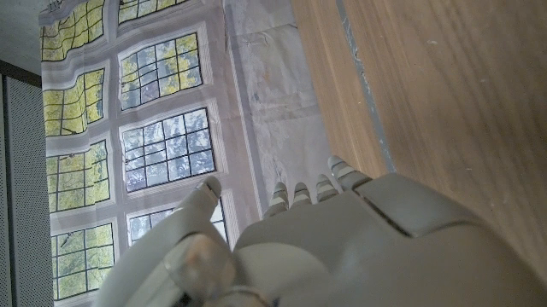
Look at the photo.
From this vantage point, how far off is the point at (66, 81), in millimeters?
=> About 681 millimeters from the camera.
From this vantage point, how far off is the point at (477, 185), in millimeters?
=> About 124 millimeters from the camera.
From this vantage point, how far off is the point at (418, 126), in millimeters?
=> About 164 millimeters from the camera.
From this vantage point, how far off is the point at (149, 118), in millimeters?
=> About 552 millimeters from the camera.
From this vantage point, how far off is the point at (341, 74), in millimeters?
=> About 304 millimeters from the camera.
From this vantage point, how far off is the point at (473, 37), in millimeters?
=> About 107 millimeters from the camera.
